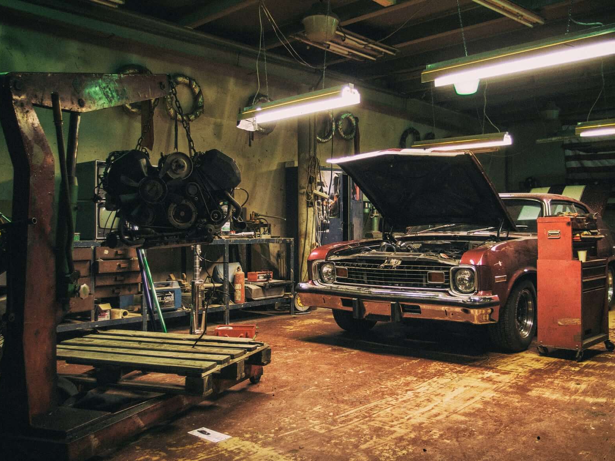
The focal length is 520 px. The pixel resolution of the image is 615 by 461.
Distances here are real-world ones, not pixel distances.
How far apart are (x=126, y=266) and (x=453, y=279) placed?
3386 millimetres

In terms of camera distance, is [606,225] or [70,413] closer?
[70,413]

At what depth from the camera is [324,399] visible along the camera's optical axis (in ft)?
11.6

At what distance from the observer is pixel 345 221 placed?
28.4 ft

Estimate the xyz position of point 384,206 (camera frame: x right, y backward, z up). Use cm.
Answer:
(87, -576, 27)

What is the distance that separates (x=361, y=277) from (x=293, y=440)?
2394 millimetres

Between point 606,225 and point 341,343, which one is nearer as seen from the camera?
point 341,343

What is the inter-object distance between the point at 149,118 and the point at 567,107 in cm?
1171

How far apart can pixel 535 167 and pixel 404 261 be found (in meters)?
10.4

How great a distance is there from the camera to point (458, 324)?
614 centimetres

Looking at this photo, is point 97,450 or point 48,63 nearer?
point 97,450

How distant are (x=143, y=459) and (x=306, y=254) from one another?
5.54 meters

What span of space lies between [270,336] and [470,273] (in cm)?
237

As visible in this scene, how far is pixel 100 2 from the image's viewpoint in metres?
5.48

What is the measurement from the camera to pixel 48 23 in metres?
5.98

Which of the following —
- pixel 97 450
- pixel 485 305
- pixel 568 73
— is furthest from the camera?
pixel 568 73

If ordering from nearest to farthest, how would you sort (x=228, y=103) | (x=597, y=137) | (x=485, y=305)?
(x=485, y=305) < (x=228, y=103) < (x=597, y=137)

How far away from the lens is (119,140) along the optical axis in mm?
6655

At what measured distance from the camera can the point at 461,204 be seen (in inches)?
201

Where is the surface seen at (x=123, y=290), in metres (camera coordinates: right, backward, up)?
(-1.97, -5.59, -0.64)

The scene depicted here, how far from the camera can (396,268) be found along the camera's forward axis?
15.5ft

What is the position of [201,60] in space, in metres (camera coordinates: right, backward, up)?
(-1.51, -7.45, 2.43)

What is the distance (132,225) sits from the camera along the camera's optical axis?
308 centimetres
